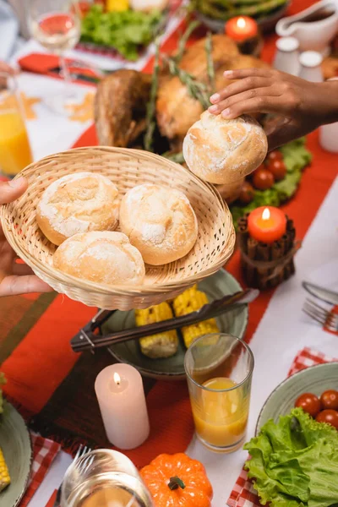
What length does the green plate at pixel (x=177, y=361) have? Around 0.19 m
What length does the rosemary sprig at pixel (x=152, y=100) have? Around 0.18 m
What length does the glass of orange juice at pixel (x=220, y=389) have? Around 0.15 m
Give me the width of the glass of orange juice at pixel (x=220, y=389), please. Around 0.08 m
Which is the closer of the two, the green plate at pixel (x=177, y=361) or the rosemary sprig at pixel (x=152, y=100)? The green plate
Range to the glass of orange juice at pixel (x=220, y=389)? Around 1.07 m
